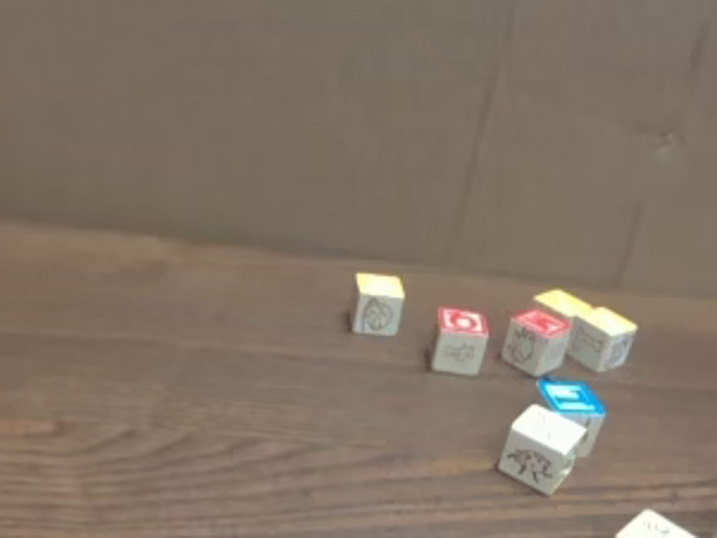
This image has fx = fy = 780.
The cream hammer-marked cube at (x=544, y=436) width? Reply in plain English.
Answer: Just about 3.3 centimeters.
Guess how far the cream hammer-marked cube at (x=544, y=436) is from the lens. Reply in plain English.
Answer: Depth: 38.6 centimeters.
